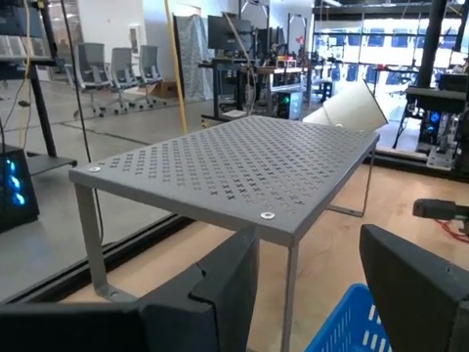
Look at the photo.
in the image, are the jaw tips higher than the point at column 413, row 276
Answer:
yes
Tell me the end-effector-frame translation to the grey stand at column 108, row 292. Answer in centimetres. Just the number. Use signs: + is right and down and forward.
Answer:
(-18.8, +16.4, +16.6)
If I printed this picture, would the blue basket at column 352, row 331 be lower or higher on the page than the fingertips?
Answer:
lower
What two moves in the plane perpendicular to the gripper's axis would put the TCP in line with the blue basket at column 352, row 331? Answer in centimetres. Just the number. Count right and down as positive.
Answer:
(+4.9, +15.7)
